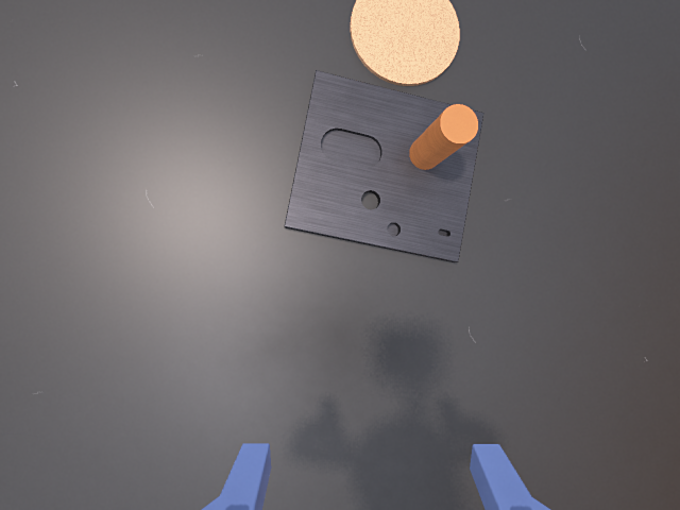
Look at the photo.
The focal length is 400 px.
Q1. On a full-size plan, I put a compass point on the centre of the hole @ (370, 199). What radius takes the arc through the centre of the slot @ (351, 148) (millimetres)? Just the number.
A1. 41

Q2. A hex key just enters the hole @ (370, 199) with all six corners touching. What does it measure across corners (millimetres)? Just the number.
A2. 15

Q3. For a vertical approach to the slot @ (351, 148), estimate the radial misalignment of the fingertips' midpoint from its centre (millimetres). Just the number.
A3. 159

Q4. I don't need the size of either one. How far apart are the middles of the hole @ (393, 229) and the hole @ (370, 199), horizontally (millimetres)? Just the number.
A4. 28

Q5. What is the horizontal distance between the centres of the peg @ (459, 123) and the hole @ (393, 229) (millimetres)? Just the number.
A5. 63

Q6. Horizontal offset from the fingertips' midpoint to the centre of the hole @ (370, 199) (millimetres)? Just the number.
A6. 124

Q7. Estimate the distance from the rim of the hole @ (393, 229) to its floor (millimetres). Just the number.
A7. 7

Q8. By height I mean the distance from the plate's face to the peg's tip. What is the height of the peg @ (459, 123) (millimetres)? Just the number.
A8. 62

